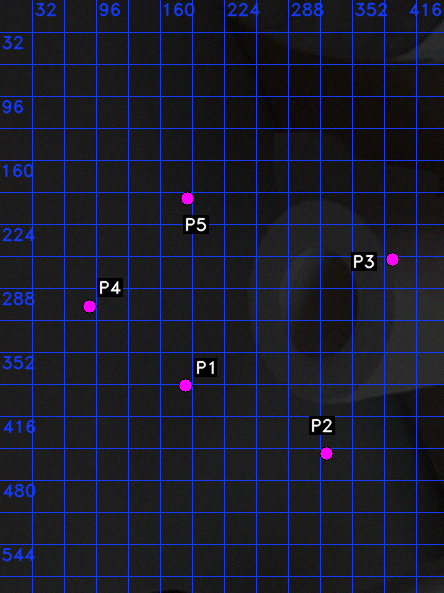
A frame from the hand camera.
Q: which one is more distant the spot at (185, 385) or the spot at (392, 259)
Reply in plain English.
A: The spot at (185, 385) is the farther one.
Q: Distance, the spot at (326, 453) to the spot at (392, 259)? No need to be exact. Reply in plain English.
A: The distance is about 128 mm.
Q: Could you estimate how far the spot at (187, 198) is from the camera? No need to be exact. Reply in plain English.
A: Somewhere near 478 mm.
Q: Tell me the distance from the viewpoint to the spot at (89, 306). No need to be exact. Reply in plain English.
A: I'd estimate 421 mm.
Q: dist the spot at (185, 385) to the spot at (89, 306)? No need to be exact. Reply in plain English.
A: It comes to 53 mm.
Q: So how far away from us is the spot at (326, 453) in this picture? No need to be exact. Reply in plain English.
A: Roughly 448 mm.
